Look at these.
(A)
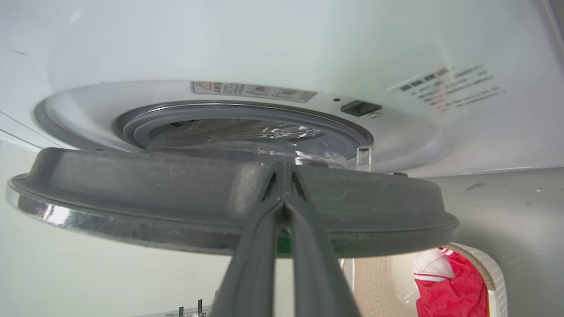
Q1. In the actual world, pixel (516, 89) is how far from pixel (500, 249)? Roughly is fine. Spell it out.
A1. Twenty inches.

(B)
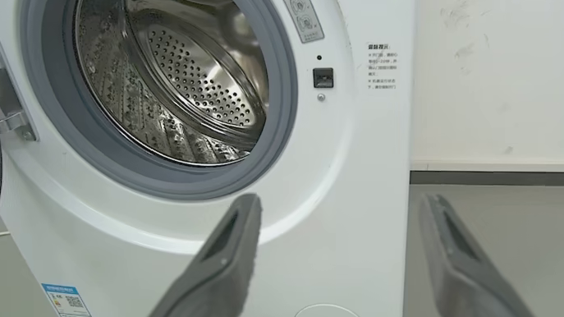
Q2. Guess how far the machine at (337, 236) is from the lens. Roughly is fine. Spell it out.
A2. Twenty-one inches.

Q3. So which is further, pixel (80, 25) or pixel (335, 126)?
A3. Pixel (80, 25).

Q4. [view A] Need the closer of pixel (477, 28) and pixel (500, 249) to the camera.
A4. Pixel (477, 28).

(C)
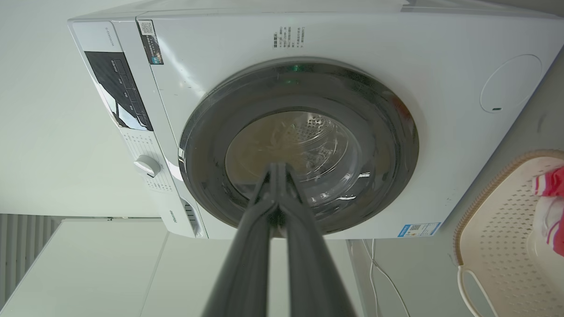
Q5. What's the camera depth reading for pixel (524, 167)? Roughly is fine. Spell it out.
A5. Fourteen inches.

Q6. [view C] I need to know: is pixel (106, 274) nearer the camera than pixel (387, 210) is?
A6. No.

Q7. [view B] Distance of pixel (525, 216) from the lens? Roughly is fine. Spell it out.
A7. Thirty-six inches.

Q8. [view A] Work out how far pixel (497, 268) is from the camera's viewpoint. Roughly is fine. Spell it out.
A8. Fourteen inches.

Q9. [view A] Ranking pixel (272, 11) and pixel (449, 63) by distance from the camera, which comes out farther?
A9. Pixel (449, 63).

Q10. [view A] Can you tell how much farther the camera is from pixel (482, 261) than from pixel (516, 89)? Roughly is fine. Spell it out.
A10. Ten inches.

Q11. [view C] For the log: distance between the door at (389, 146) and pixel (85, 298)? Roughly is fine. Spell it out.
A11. Sixty-five inches.

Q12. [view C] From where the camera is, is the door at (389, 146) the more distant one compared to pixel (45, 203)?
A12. No.

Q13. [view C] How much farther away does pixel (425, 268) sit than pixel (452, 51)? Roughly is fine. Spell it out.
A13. Eighteen inches.

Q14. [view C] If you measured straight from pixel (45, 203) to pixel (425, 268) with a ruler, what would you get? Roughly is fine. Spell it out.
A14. Ninety inches.

